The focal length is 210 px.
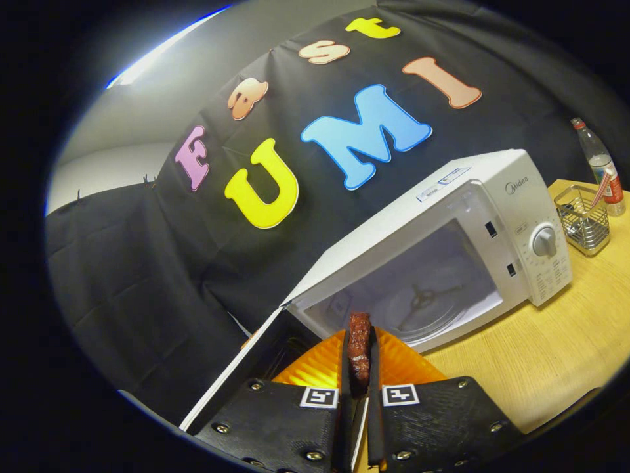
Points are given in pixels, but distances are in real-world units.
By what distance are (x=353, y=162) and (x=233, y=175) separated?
0.492 metres

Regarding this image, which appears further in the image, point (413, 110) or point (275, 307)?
point (275, 307)

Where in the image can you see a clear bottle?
(600, 163)

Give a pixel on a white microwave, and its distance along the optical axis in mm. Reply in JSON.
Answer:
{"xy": [512, 198], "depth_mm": 141}

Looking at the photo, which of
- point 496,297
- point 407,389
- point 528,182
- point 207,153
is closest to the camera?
point 407,389

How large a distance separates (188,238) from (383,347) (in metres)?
1.043

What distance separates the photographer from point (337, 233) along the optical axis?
0.702 meters

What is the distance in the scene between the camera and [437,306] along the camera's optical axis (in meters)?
0.307

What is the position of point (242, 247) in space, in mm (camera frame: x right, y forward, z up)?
(-297, 840, -50)

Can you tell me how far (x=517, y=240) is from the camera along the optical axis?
0.498ft

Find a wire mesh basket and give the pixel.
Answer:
[583, 220]

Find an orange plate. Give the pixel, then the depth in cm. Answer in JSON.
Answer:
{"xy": [321, 368], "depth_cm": 8.5}

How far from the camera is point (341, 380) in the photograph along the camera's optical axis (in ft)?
0.240

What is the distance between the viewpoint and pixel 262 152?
2.429 ft

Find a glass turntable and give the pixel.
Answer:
(422, 305)

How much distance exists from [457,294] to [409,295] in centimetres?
11.5

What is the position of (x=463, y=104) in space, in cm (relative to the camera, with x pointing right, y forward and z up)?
(43.0, 42.9, 50.1)

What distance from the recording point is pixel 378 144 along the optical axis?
58.2 cm

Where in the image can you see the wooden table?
(564,342)

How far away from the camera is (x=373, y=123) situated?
570 mm

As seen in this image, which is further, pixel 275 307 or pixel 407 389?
pixel 275 307

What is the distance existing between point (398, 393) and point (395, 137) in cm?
68.4

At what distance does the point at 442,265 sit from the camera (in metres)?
0.386
